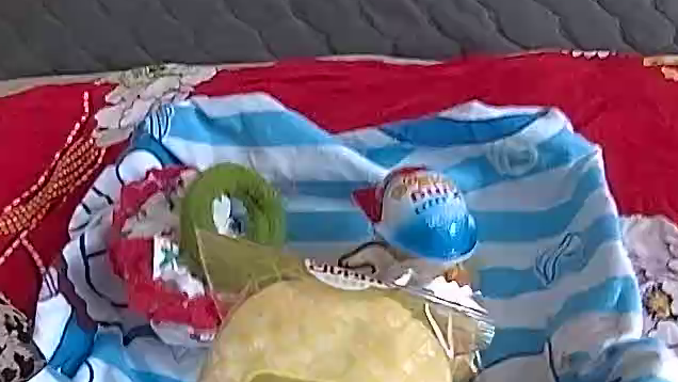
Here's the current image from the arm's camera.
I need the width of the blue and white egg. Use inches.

1.7 in

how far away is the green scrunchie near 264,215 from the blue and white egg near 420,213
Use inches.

3.7 in

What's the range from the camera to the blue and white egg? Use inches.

12.0 in

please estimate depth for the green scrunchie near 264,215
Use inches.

14.1 in

